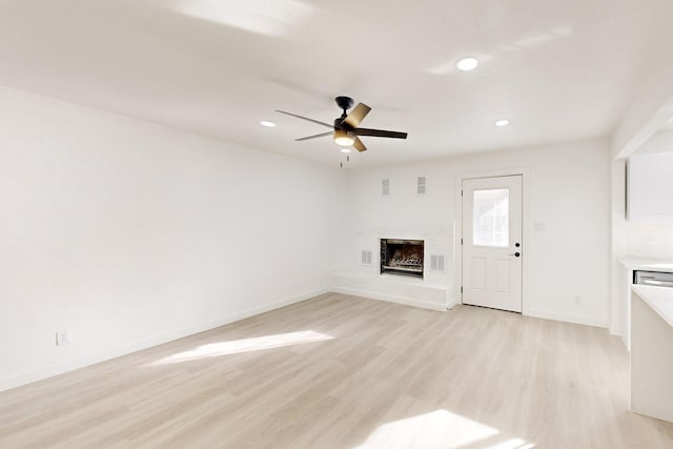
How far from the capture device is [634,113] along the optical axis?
103 inches

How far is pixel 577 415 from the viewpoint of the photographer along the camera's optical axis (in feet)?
6.95

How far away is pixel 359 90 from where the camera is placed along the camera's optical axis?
247 centimetres

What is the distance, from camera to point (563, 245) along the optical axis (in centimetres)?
413

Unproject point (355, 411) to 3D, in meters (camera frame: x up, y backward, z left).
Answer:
(-1.37, -2.17, -0.14)

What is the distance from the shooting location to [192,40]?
1.82 metres

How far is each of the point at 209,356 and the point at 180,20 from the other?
2909 millimetres

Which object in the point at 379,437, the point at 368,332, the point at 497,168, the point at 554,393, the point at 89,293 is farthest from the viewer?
the point at 497,168

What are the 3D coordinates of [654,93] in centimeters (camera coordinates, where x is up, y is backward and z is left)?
(93, -209, -225)

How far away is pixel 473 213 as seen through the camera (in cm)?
482

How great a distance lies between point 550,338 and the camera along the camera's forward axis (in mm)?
3533

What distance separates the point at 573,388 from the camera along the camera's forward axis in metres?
2.47

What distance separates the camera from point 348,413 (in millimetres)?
2148

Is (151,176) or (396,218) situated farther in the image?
(396,218)

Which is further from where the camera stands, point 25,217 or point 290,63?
point 25,217

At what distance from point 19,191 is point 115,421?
6.76 ft

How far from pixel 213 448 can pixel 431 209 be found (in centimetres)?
451

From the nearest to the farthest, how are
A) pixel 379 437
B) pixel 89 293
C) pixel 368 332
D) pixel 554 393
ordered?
pixel 379 437 → pixel 554 393 → pixel 89 293 → pixel 368 332

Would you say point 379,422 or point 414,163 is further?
point 414,163

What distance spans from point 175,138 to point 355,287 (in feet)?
12.4

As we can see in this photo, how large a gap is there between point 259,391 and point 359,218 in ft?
13.7

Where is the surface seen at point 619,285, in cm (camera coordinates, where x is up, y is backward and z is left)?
(-73, -353, -337)

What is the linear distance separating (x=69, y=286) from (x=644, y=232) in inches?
245
